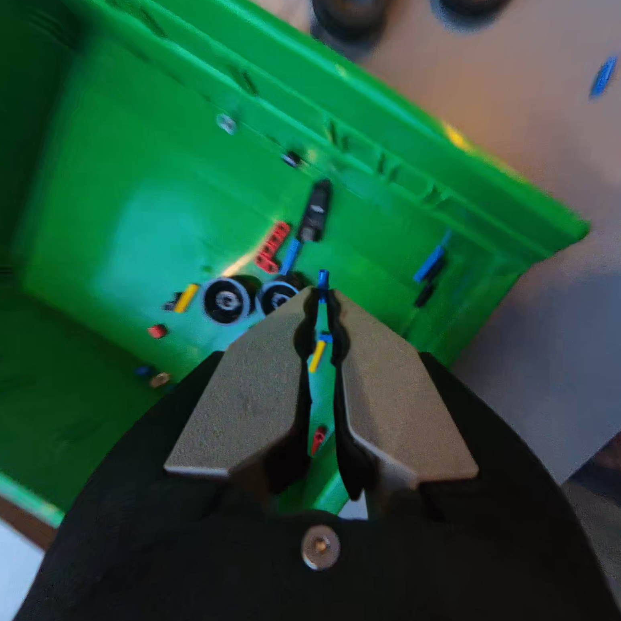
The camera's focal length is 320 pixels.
[request] When you look at this photo, can you tell me which of the two, the spot at pixel x=603, y=313 or the spot at pixel x=52, y=186, is positioned farther away from the camera that took it?
[reply] spot at pixel x=52, y=186
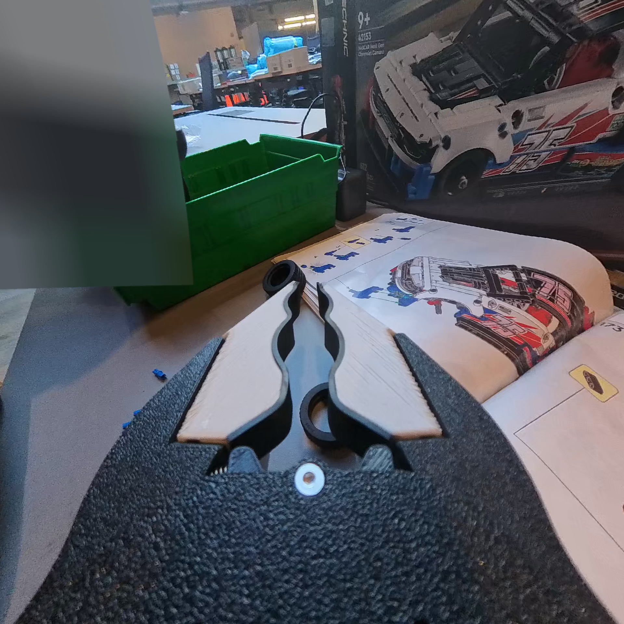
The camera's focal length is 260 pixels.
[request] When you look at this photo, can you tell me which of the two, the spot at pixel x=582, y=421 or the spot at pixel x=515, y=576, is positioned farther away from the camera that took it?
[reply] spot at pixel x=582, y=421
